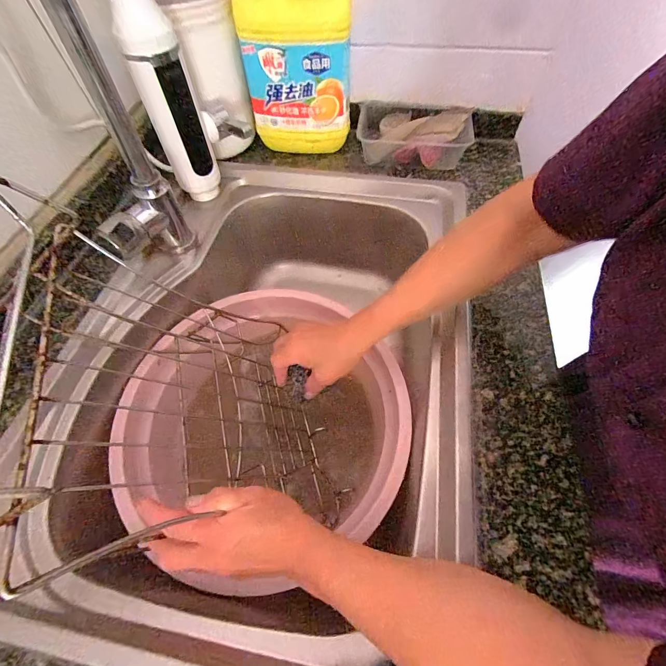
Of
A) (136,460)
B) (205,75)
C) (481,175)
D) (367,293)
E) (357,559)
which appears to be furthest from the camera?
(367,293)

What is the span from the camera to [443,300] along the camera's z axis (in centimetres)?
33.2

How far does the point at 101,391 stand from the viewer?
39.3cm

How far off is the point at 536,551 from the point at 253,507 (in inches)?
8.88

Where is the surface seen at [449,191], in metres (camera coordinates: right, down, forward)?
(0.171, -0.208, 0.489)

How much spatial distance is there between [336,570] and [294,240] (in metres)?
0.48

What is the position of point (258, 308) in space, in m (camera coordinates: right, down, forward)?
(-0.108, -0.035, 0.484)

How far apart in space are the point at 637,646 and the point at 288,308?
0.43 metres

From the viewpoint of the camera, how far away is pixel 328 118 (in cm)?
49.1

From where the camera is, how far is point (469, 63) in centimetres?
48.3

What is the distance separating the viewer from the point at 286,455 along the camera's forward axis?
42.9cm

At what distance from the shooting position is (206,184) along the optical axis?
0.47 m

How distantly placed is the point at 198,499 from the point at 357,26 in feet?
1.97

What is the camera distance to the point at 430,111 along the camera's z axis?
0.54 metres

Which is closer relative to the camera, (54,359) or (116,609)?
(116,609)

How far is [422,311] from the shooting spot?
33.8 centimetres

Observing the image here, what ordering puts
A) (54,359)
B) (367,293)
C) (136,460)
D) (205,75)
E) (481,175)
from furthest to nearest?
(367,293)
(481,175)
(205,75)
(136,460)
(54,359)

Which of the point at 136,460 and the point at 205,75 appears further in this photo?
the point at 205,75

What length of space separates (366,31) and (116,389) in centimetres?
57.7

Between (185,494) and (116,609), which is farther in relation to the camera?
(185,494)

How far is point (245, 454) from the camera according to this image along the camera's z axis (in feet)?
1.42

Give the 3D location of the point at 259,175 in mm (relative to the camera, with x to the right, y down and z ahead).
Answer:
(-115, -247, 523)

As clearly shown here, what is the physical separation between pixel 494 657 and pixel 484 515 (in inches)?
4.19
